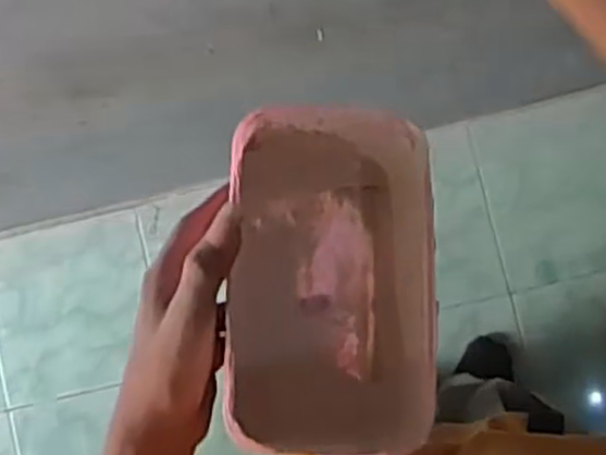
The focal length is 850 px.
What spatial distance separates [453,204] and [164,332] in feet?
3.50

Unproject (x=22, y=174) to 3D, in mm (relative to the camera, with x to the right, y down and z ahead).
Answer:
(-385, -72, 1182)

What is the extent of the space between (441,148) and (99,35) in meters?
0.82

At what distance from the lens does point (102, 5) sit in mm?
672

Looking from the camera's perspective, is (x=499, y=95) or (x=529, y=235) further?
(x=529, y=235)

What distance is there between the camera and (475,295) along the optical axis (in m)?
1.45

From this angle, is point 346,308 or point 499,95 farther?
point 499,95

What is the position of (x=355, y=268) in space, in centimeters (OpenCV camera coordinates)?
(3.2, 2.5, 52.2)

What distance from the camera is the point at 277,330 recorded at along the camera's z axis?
1.660 ft

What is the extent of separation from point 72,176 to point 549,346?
814mm

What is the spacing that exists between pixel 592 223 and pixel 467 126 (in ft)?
0.85

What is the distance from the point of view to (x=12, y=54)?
0.72 meters

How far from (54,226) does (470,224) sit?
0.72 meters

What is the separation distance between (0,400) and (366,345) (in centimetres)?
115.3

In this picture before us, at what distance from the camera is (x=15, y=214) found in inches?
51.15

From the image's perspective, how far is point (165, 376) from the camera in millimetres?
434

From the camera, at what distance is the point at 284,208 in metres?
0.53

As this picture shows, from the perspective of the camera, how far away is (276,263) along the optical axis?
51.4 cm

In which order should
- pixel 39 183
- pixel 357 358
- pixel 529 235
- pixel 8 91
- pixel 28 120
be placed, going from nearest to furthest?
1. pixel 357 358
2. pixel 8 91
3. pixel 28 120
4. pixel 39 183
5. pixel 529 235

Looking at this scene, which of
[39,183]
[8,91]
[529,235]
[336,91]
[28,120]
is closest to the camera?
[8,91]

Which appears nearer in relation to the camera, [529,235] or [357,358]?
[357,358]

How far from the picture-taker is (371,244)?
0.53 meters

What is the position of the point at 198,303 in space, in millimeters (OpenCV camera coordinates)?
(-52, 38, 427)
